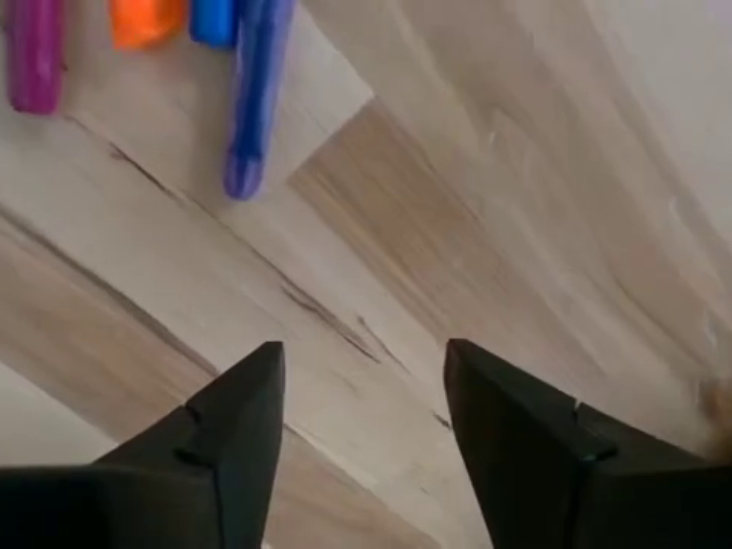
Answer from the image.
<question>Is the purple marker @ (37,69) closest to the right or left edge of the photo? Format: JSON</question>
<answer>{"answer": "left"}</answer>
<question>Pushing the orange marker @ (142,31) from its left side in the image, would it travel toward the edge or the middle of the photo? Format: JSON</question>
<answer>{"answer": "the middle"}</answer>
